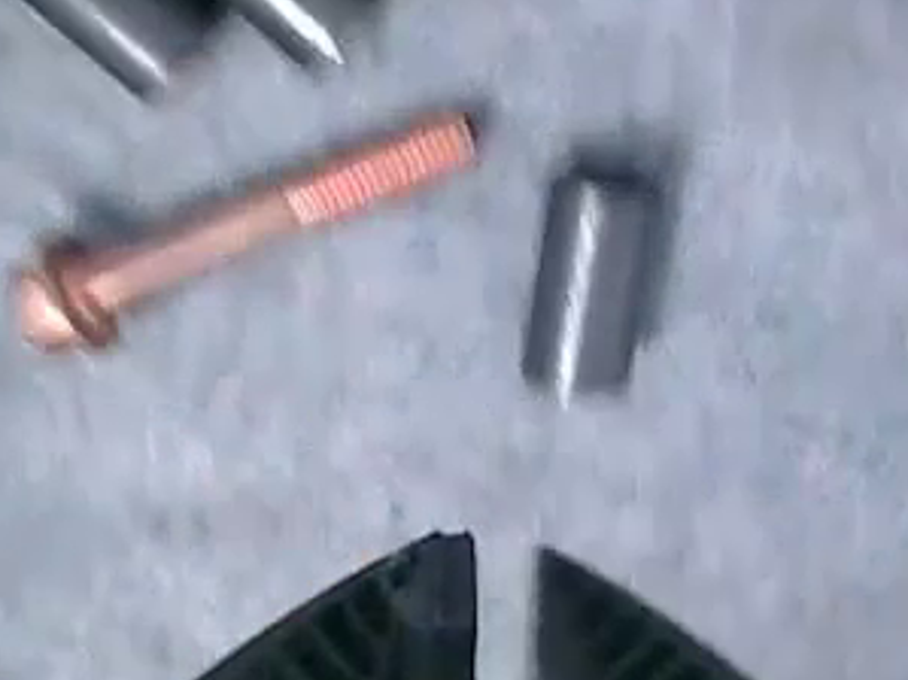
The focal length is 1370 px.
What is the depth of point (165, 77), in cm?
19.5
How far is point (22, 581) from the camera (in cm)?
24.5
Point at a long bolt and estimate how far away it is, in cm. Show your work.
Location: (74, 295)
Edge pixels: (16, 317), (467, 163)
Size in pixels = √((467 - 16)² + (317 - 163)²) = 477 px
Physical size ≈ 7.2 cm
Distance from the camera = focal length × physical size / size in pixels = 1370 × 7.2 / 477 = 20.7 cm
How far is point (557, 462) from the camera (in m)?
0.234
